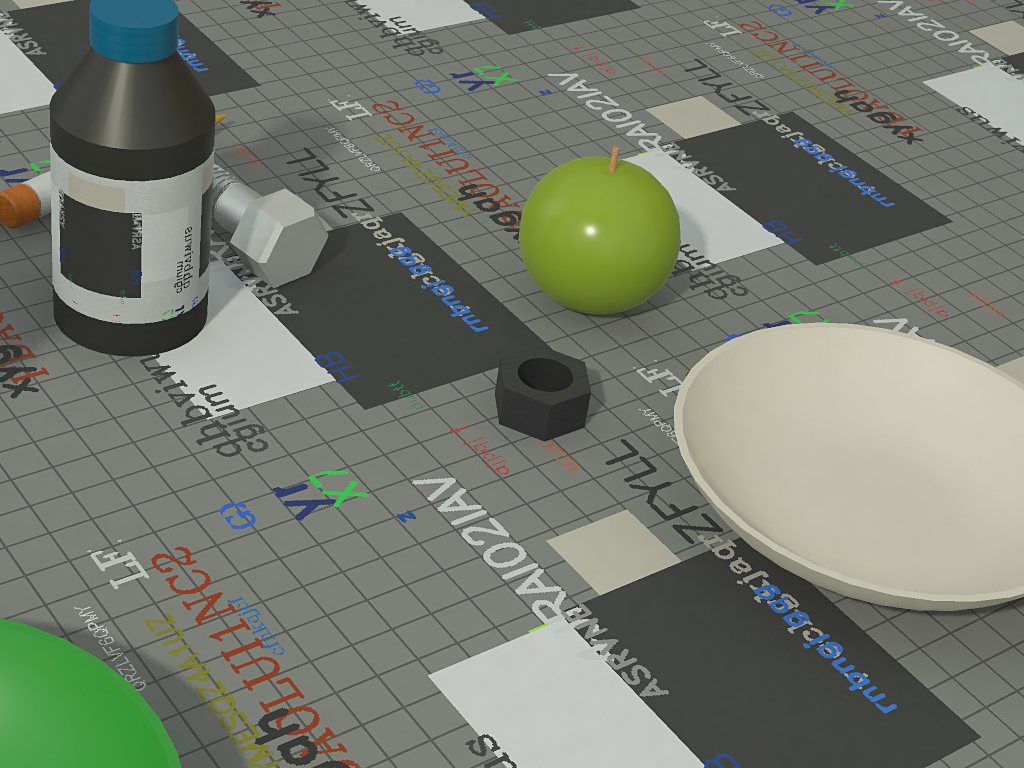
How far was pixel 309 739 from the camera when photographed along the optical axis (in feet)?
1.837

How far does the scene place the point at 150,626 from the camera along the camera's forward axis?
1.931 feet

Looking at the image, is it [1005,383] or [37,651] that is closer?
[37,651]

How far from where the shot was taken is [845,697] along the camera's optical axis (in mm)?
603

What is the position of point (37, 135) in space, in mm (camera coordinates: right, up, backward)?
(-205, 107, -815)

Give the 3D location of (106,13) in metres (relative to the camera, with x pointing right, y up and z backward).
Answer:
(-0.138, 0.126, -0.639)

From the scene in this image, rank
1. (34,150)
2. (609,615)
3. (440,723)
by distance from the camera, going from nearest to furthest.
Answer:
(440,723)
(609,615)
(34,150)

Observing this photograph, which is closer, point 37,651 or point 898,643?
point 37,651

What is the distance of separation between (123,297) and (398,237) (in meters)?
0.144

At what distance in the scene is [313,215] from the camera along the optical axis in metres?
0.737

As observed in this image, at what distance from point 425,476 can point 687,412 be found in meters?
0.095

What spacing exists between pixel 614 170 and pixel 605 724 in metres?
0.243

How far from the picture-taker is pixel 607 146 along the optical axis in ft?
2.862

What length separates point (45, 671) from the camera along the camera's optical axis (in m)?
0.531

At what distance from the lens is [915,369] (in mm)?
718

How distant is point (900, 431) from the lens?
2.334 ft

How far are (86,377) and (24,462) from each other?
52mm
